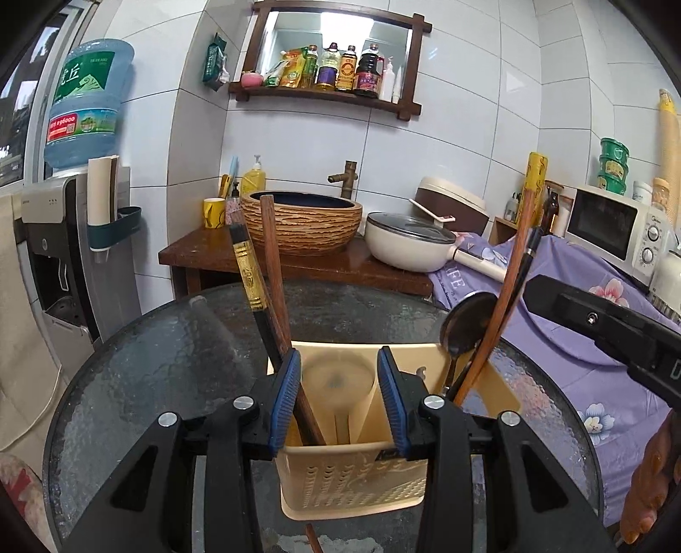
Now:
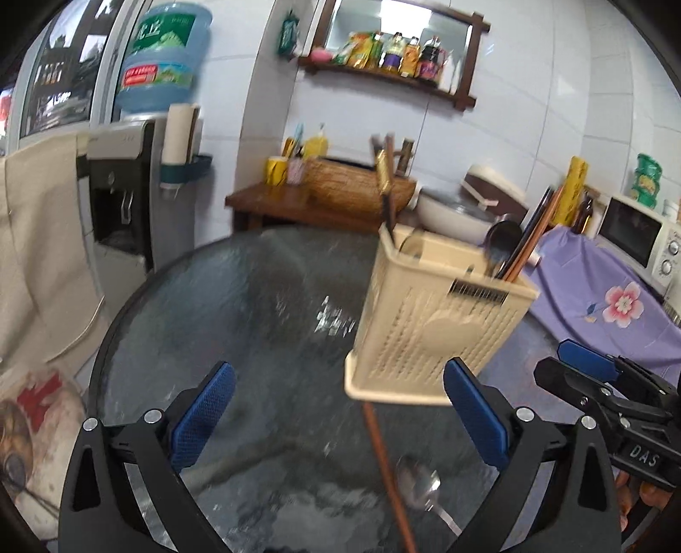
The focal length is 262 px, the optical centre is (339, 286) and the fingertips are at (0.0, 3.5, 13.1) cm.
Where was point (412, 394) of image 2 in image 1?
[365, 507]
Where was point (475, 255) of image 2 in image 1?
[426, 348]
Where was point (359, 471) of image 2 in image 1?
out of view
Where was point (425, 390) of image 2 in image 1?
[378, 504]
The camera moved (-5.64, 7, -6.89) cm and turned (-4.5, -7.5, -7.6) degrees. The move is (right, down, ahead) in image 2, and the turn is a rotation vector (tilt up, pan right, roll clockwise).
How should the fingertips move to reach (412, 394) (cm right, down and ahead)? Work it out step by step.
Same point in image 1: (365, 507)
Lens distortion: too large to triangulate
Depth by eye: about 24.6 cm
Right of the camera: about 7.5 cm
Down from the camera: about 11.1 cm
From the fingertips = (right, down, depth) - fingertips = (7.5, 11.1, 24.6) - (0.0, 3.5, 13.1) = (7.5, 7.6, 11.5) cm
Between the fingers? no
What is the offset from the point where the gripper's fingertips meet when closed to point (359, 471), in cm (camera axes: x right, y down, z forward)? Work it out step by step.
Same point in image 1: out of view, so can't triangulate
Depth by eye: about 17.8 cm
Right of the camera: about 1.6 cm
Down from the camera: about 15.6 cm
From the fingertips = (right, down, depth) - fingertips = (1.6, 15.6, 17.8) - (0.0, 3.5, 13.1) = (1.6, 12.1, 4.7) cm
Between the fingers? no
